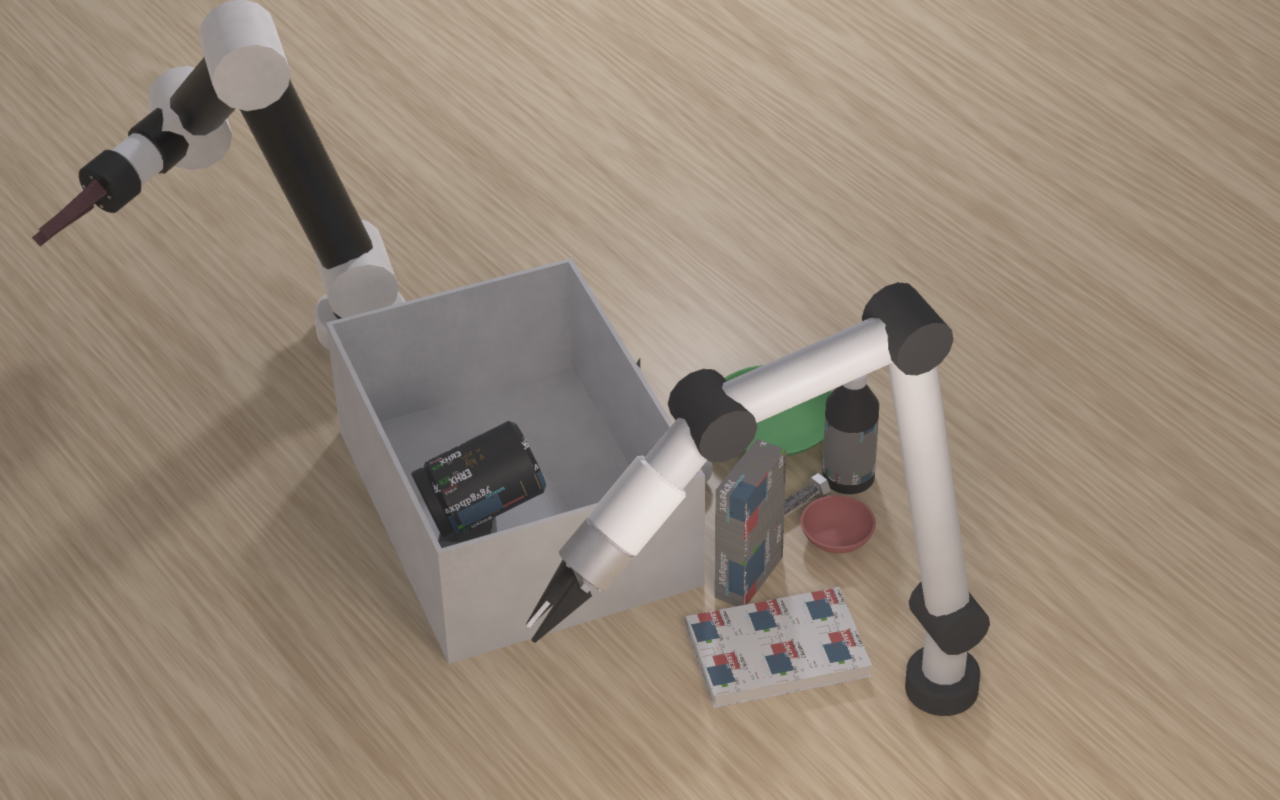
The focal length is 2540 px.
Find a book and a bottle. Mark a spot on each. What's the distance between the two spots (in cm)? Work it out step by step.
Book: at (777, 647), depth ≈ 273.1 cm
Bottle: at (850, 437), depth ≈ 287.0 cm
Difference across the image ≈ 24.1 cm
Depth difference = 287.0 − 273.1 = 13.9 cm
Distance = √(difference across the image² + depth difference²) = √(24.1² + 13.9²) = 27.8 cm
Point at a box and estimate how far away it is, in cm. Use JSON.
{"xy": [749, 523], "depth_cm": 272.0}
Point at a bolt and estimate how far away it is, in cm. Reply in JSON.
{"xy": [808, 492], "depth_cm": 290.8}
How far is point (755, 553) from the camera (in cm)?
277.0
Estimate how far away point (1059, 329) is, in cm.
314.1
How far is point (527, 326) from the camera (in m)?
3.023
